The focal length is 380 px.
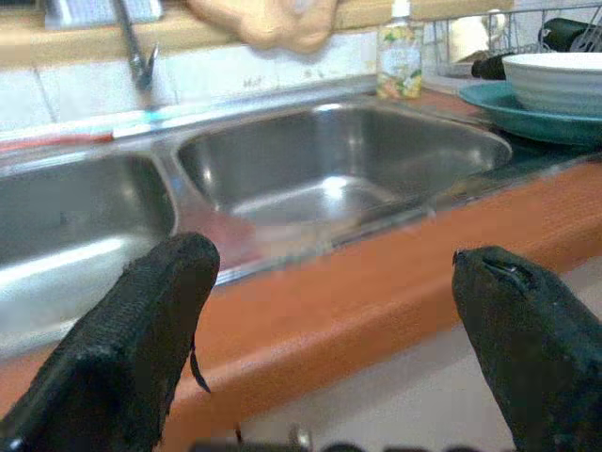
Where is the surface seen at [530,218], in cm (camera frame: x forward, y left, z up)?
(27.0, -16.0, 0.8)

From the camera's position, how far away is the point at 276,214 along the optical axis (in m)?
0.62

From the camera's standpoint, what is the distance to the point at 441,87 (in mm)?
661

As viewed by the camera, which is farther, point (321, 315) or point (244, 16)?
point (244, 16)

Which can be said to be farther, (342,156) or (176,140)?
(342,156)

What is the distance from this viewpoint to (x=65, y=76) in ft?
1.81

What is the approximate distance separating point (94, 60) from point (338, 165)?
0.41 meters

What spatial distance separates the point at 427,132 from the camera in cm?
53.3

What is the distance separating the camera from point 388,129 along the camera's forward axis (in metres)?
0.60

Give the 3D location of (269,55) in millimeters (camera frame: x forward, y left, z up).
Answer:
(660, 62, 304)

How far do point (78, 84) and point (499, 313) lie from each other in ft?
2.15

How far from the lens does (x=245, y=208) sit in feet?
2.05

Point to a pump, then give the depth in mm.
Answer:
[402,58], 628 mm

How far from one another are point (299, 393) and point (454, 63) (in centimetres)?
71.1

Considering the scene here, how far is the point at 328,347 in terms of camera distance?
19.3 centimetres

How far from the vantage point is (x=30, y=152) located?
1.738 ft

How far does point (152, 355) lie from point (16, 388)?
0.16 meters

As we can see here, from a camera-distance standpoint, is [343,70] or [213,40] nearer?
[213,40]
